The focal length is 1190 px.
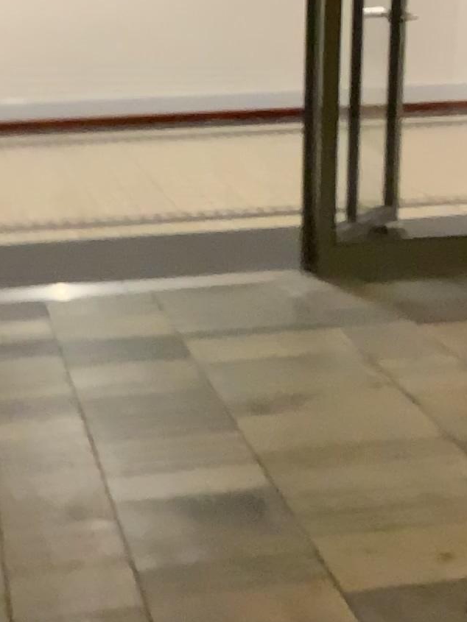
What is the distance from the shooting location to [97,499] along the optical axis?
3.21 meters

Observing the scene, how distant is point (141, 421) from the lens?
3.69 m

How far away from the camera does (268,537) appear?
305 cm

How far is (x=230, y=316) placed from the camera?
4.61 m

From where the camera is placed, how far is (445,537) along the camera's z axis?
121 inches
